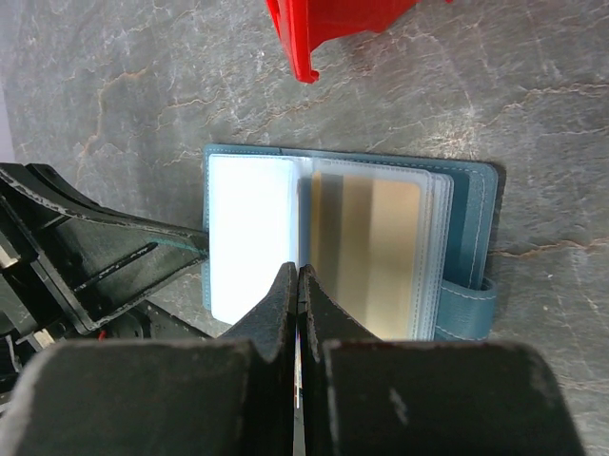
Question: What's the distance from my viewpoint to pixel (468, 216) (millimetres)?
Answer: Relative to the camera, pixel (468, 216) sits at a depth of 138 millimetres.

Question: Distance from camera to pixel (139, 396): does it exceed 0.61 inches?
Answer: yes

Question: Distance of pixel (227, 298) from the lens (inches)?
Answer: Along the camera's viewing axis, pixel (227, 298) is 8.5 inches out.

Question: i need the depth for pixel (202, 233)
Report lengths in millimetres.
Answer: Pixel (202, 233) sits 227 millimetres from the camera.

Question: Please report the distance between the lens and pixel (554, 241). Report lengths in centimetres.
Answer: From the lens, pixel (554, 241) is about 12.4 centimetres away.

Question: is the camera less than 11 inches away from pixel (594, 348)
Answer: yes

